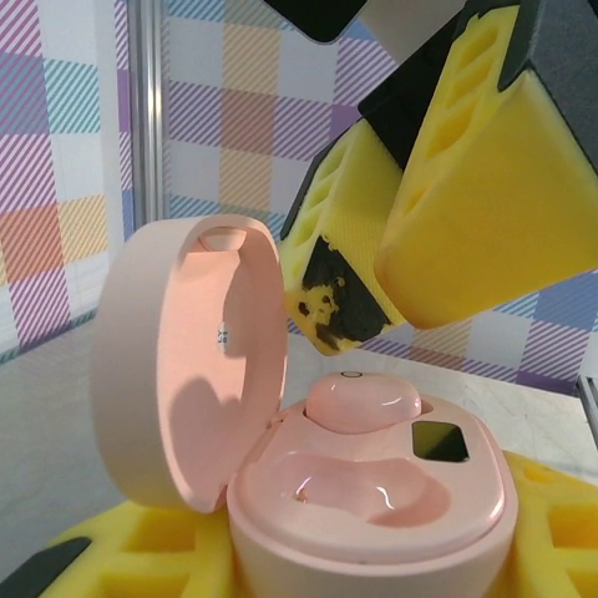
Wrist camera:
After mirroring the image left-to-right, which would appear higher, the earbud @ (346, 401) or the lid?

the lid

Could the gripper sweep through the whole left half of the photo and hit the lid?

yes

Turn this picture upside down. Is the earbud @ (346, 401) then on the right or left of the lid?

left

